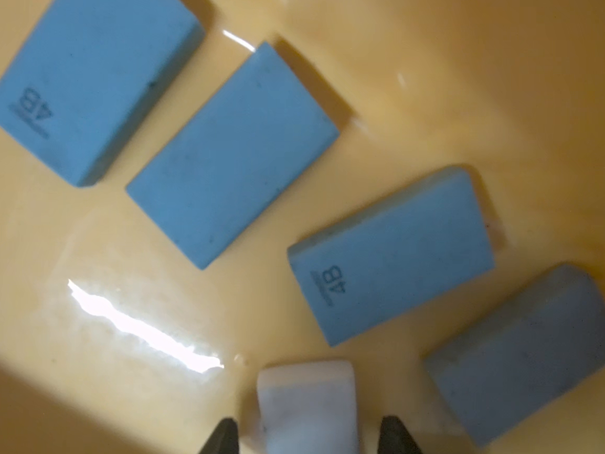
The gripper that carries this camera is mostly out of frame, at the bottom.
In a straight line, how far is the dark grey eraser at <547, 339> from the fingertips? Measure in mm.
63
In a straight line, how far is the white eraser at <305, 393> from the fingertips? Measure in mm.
15
